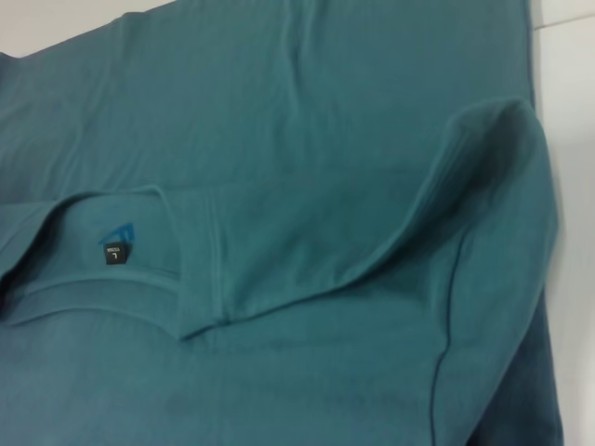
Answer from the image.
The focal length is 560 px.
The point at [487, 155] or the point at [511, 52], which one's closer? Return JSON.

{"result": "point at [487, 155]"}

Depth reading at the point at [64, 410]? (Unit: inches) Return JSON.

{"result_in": 12.3}

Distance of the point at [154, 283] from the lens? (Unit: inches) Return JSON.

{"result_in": 13.2}

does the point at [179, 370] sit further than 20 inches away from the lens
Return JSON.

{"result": false}

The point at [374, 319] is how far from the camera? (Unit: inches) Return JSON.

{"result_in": 9.9}

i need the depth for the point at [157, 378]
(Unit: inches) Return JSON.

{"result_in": 11.6}

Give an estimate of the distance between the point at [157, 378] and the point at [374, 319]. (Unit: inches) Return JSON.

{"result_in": 4.8}

